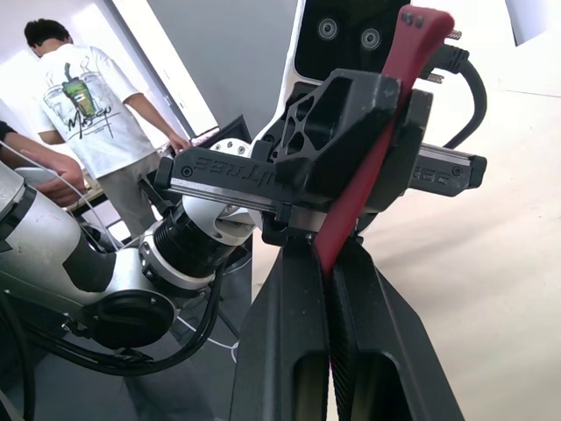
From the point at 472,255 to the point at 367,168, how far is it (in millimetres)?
226

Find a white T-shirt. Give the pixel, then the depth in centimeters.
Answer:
[88,113], 129.9 centimeters

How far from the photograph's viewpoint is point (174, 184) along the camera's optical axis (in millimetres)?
110

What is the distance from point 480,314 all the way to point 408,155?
0.188 m

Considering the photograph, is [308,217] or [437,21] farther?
[308,217]

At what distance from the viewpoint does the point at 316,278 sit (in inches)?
2.70

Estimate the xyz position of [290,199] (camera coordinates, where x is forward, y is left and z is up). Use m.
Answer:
(0.111, -0.003, 0.003)

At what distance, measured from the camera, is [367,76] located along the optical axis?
6.3 centimetres

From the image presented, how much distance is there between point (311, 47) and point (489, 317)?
18.4 cm

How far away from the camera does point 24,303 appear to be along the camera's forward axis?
24.7 centimetres

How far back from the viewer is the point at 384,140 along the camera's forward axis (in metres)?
0.066

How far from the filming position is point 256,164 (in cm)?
11.2

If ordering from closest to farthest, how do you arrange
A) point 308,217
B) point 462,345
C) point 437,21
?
point 437,21 → point 308,217 → point 462,345

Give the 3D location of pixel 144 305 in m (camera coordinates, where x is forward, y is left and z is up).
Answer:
(0.259, 0.103, -0.071)

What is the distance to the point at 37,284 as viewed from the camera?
232 mm

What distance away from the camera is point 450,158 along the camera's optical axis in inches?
4.78

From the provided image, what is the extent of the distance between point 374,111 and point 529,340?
7.56 inches

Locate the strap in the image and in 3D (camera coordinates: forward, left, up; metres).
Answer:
(378,145), at (0.066, -0.018, 0.012)
